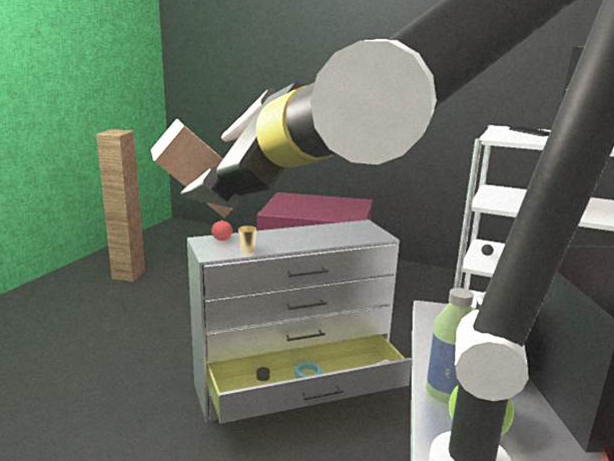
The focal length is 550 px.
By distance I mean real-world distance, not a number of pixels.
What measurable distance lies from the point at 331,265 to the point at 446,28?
1732 mm

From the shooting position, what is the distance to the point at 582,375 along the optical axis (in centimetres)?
68.7

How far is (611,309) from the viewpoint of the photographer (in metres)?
0.902

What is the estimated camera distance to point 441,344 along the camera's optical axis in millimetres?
736

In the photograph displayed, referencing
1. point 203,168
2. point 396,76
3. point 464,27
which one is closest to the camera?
point 396,76

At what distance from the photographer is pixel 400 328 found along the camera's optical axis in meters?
2.836

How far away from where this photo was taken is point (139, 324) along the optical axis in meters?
2.766

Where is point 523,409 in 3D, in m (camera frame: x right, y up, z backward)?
(0.292, -0.242, -0.751)

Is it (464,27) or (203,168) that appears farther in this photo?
(203,168)

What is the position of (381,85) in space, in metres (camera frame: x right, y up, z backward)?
(0.039, 0.077, -0.298)

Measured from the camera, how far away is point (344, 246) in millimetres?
2047

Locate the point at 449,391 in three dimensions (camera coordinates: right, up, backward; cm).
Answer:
(19.3, -21.9, -74.9)

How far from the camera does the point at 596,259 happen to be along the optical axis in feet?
2.853

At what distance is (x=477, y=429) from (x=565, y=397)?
0.715 ft

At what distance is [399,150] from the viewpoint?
1.004 ft

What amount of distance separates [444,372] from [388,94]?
536 millimetres

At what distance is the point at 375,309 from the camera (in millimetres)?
2179

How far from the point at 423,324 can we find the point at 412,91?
0.724m

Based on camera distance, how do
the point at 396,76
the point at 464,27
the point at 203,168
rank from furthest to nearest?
the point at 203,168 → the point at 464,27 → the point at 396,76

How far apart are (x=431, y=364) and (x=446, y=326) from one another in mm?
69

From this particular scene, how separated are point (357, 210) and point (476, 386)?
7.746 ft
